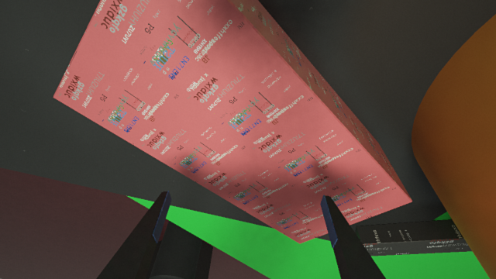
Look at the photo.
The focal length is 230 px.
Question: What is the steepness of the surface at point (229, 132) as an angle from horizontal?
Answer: 0°

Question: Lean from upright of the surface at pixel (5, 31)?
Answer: 90°

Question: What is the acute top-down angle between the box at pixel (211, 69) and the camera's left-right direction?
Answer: 45°

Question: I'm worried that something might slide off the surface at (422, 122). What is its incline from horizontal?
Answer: 86°

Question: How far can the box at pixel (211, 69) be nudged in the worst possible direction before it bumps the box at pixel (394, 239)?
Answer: 0.129 m

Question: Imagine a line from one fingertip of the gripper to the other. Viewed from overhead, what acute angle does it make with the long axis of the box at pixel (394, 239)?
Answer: 14°

